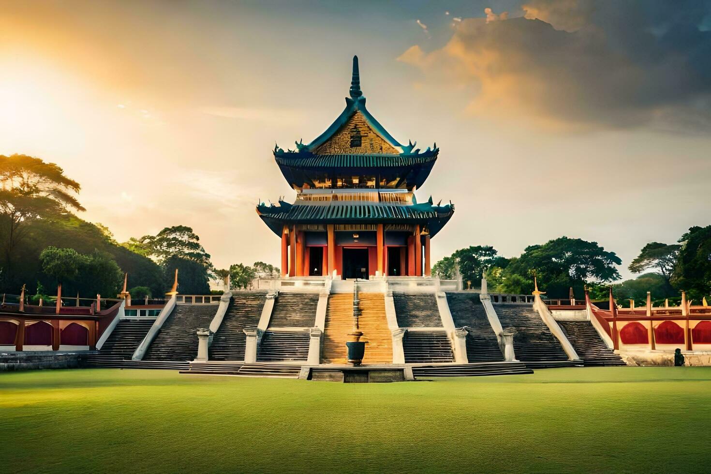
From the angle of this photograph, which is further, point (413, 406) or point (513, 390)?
point (513, 390)

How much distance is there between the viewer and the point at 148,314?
33219mm

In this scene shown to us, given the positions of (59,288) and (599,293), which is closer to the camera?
(59,288)

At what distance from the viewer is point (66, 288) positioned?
48.6 meters

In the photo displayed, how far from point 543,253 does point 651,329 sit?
43.2 metres

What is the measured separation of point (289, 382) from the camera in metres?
18.7

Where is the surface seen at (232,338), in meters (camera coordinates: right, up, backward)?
(-5.71, -4.72, -26.98)

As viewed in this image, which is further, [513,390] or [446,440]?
[513,390]

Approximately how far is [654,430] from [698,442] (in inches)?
37.5

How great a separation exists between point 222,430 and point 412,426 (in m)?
3.17

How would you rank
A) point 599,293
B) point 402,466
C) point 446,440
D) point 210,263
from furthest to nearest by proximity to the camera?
point 210,263 > point 599,293 > point 446,440 > point 402,466

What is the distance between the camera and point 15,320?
88.3 ft

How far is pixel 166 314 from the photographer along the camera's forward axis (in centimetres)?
3067

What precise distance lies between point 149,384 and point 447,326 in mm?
14197

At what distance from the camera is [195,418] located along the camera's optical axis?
35.4ft

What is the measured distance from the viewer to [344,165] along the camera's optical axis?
39344 millimetres

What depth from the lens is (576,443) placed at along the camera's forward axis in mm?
8453

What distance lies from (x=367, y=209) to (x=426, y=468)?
31.7 meters

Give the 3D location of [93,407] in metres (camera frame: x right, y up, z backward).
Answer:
(-5.43, -3.53, -12.07)

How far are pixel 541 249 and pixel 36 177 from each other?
57.7 metres

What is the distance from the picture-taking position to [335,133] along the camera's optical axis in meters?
41.6

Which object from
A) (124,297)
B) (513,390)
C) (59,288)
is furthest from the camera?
(124,297)

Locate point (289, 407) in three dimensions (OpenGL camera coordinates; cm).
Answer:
(-141, -364, -1244)
